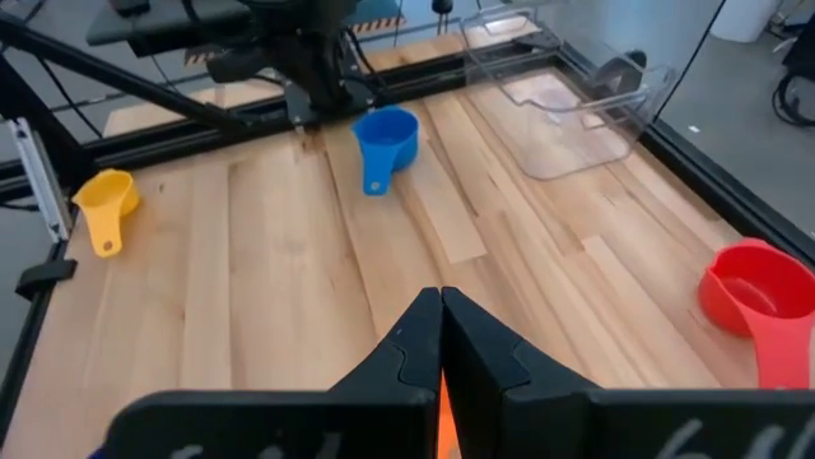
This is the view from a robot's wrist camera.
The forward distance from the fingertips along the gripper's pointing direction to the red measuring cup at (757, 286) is 9 in.
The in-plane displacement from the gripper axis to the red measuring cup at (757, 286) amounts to 12 in to the right and 5 in down.
